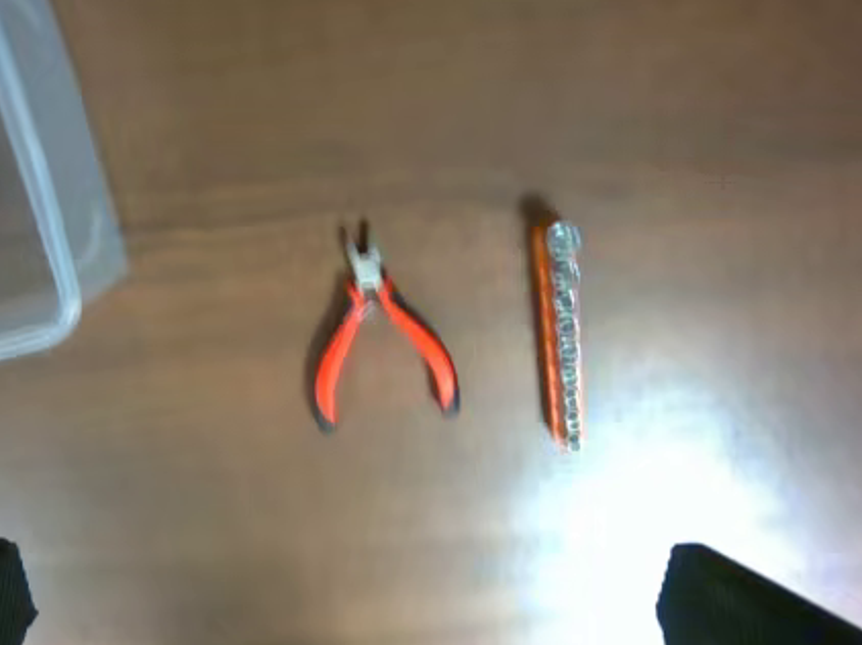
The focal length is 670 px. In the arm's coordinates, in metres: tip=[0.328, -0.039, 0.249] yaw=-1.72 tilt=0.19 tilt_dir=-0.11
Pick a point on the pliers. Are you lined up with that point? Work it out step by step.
Pliers: at (372, 290)
Where the gripper would land: (344, 279)
Error right in the picture: about 0.014 m
Error up in the picture: about -0.005 m
Picture right, in the arm's axes = (cos(yaw), sin(yaw)) = (cos(-1.72), sin(-1.72)) = (-0.149, -0.989)
Picture up, in the arm's axes = (-sin(yaw), cos(yaw)) = (0.989, -0.149)
Move = error right * picture right + error up * picture up = 0.014 * (-0.149, -0.989) + (-0.005) * (0.989, -0.149) = (-0.007, -0.013) m
New position = tip + move = (0.328, -0.039) + (-0.007, -0.013) = (0.321, -0.052) m
Length of the move = sqrt((-0.007)^2 + (-0.013)^2) = 0.015 m
Lined up (within 0.02 m)? 0.015 < 0.02, so yes
